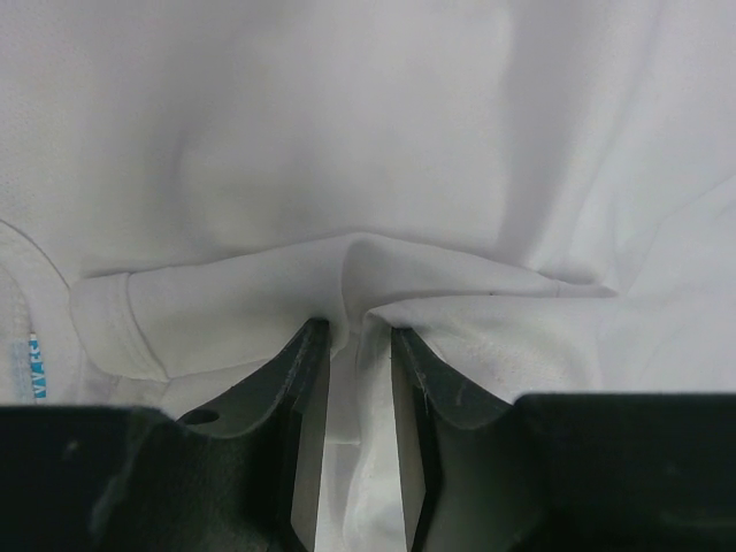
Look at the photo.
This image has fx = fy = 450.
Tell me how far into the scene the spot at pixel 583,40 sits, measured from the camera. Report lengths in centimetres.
Roughly 13.1 centimetres.
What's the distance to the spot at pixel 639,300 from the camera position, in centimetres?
It's 21.5 centimetres away.
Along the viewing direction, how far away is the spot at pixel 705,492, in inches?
Estimated at 1.2 inches.
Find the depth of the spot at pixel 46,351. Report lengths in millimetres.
Estimated at 137 millimetres.
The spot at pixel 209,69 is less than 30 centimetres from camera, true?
Yep
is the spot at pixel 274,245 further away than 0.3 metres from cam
Nope
